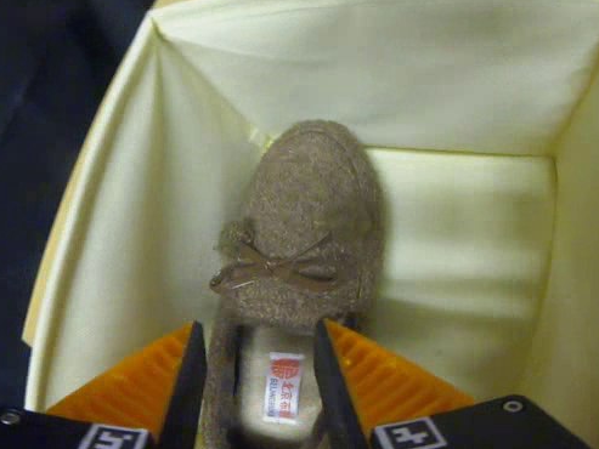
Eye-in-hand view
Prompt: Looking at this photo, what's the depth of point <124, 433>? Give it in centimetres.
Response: approx. 7.0 centimeters

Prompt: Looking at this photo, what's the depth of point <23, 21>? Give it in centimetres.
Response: approx. 44.6 centimeters

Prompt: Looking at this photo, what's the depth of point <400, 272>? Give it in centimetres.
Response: approx. 23.6 centimeters

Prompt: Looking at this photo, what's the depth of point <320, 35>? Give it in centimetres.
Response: approx. 15.4 centimeters

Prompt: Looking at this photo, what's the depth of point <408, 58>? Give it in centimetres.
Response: approx. 16.0 centimeters

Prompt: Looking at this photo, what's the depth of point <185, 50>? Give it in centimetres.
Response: approx. 17.0 centimeters

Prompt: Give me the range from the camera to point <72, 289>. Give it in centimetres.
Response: approx. 13.4 centimeters

